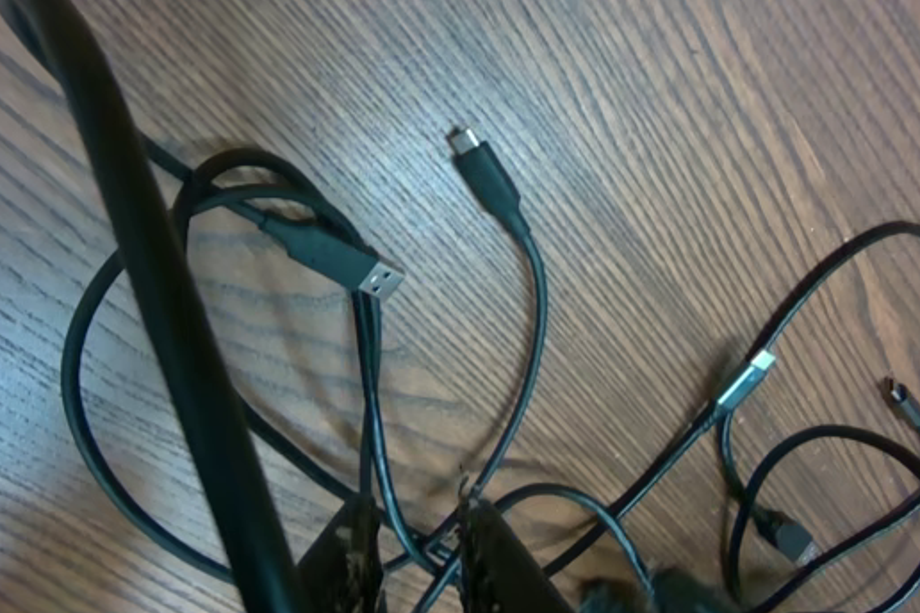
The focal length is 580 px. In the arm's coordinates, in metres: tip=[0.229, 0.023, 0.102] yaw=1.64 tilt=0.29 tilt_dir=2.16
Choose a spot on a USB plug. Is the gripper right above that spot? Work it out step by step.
USB plug: pixel (373, 280)
Going straight down, the gripper lands at: (344, 319)
Gap right in the picture ~ 0.010 m
Gap up in the picture ~ 0.013 m
Picture right, in the arm's axes = (cos(yaw), sin(yaw)) = (cos(1.64), sin(1.64)) = (-0.069, 0.998)
Picture up, in the arm's axes = (-sin(yaw), cos(yaw)) = (-0.998, -0.069)
Move = gap right * picture right + gap up * picture up = 0.010 * (-0.069, 0.998) + 0.013 * (-0.998, -0.069) = (-0.014, 0.009) m
Target = tip + move = (0.229, 0.023) + (-0.014, 0.009) = (0.215, 0.032) m
Length of the move = sqrt((-0.014)**2 + 0.009**2) = 0.017 m
Lined up (within 0.02 m)? 0.017 < 0.02, so yes
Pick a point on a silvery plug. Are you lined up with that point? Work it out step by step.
Silvery plug: pixel (747, 376)
Going straight down, the gripper lands at: (344, 319)
Gap right in the picture ~ 0.172 m
Gap up in the picture ~ -0.038 m
Picture right, in the arm's axes = (cos(yaw), sin(yaw)) = (cos(1.64), sin(1.64)) = (-0.069, 0.998)
Picture up, in the arm's axes = (-sin(yaw), cos(yaw)) = (-0.998, -0.069)
Move = gap right * picture right + gap up * picture up = 0.172 * (-0.069, 0.998) + (-0.038) * (-0.998, -0.069) = (0.026, 0.174) m
Target = tip + move = (0.229, 0.023) + (0.026, 0.174) = (0.255, 0.197) m
Length of the move = sqrt(0.026**2 + 0.174**2) = 0.176 m
Lined up (within 0.02 m)? 0.176 >= 0.02, so no
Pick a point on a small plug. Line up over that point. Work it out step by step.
Small plug: pixel (469, 145)
Going straight down, the gripper lands at: (344, 319)
Gap right in the picture ~ 0.042 m
Gap up in the picture ~ 0.057 m
Picture right, in the arm's axes = (cos(yaw), sin(yaw)) = (cos(1.64), sin(1.64)) = (-0.069, 0.998)
Picture up, in the arm's axes = (-sin(yaw), cos(yaw)) = (-0.998, -0.069)
Move = gap right * picture right + gap up * picture up = 0.042 * (-0.069, 0.998) + 0.057 * (-0.998, -0.069) = (-0.060, 0.038) m
Target = tip + move = (0.229, 0.023) + (-0.060, 0.038) = (0.169, 0.061) m
Length of the move = sqrt((-0.060)**2 + 0.038**2) = 0.071 m
Lined up to begin with (within 0.02 m)? 0.071 >= 0.02, so no
